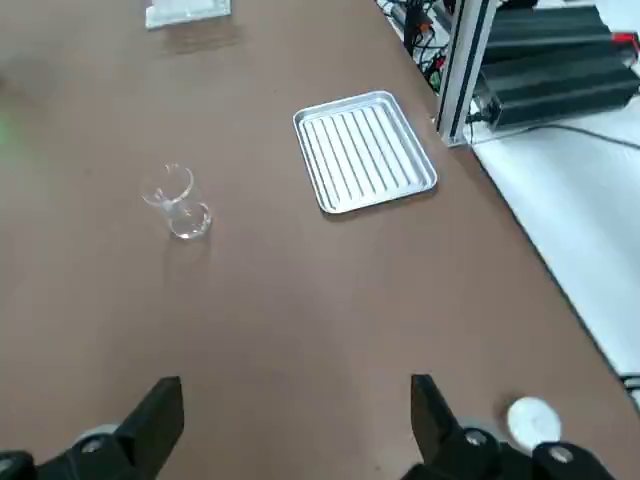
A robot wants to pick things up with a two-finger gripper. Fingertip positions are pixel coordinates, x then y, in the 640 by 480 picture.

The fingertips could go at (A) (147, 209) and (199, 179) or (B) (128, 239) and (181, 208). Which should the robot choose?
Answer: A

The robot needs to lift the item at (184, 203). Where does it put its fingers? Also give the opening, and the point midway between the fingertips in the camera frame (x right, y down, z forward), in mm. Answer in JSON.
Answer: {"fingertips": [[148, 209], [199, 180]], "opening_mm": 90, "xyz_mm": [-228, -73, 600]}

